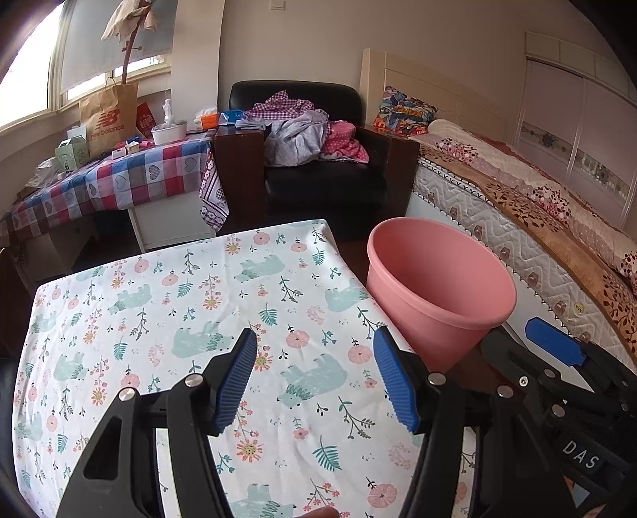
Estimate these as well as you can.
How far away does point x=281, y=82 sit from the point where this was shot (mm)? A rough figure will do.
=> 1129 millimeters
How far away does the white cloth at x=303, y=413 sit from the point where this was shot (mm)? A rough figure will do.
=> 182 millimeters
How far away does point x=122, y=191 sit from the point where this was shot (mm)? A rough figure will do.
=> 707 millimeters
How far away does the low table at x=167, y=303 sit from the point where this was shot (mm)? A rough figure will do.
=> 255 millimeters
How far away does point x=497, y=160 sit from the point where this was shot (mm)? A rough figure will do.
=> 916 millimeters
